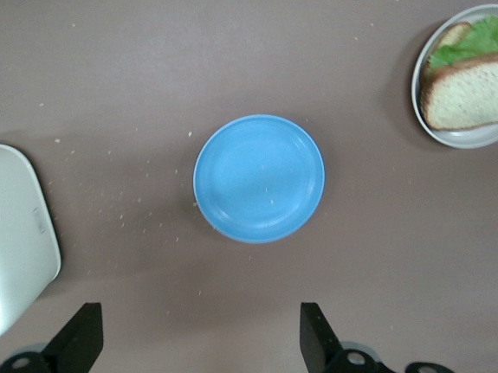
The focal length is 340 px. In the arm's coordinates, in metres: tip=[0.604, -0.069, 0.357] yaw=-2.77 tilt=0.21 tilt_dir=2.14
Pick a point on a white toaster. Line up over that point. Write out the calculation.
White toaster: pixel (2, 259)
Spot straight below the gripper: (205, 155)
Offset right in the picture ≈ -0.244 m
Offset up in the picture ≈ -0.089 m
Picture right, in the arm's axes = (cos(yaw), sin(yaw)) = (cos(-2.77), sin(-2.77)) = (-0.932, -0.363)
Picture up, in the arm's axes = (-sin(yaw), cos(yaw)) = (0.363, -0.932)
Move = offset right · picture right + offset up · picture up = -0.244 · (-0.932, -0.363) + (-0.089) · (0.363, -0.932) = (0.195, 0.172) m
New position = tip + move = (0.604, -0.069) + (0.195, 0.172) = (0.799, 0.103) m
Distance to move = √(0.195² + 0.172²) = 0.260 m
Lined up to begin with (within 0.02 m)? 0.260 ≥ 0.02, so no
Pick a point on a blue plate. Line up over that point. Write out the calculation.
Blue plate: pixel (260, 170)
Spot straight below the gripper: (205, 155)
Offset right in the picture ≈ 0.083 m
Offset up in the picture ≈ -0.030 m
Picture right, in the arm's axes = (cos(yaw), sin(yaw)) = (cos(-2.77), sin(-2.77)) = (-0.932, -0.363)
Picture up, in the arm's axes = (-sin(yaw), cos(yaw)) = (0.363, -0.932)
Move = offset right · picture right + offset up · picture up = 0.083 · (-0.932, -0.363) + (-0.030) · (0.363, -0.932) = (-0.088, -0.002) m
New position = tip + move = (0.604, -0.069) + (-0.088, -0.002) = (0.516, -0.071) m
Distance to move = √((-0.088)² + (-0.002)²) = 0.088 m
Lined up to begin with (within 0.02 m)? 0.088 ≥ 0.02, so no
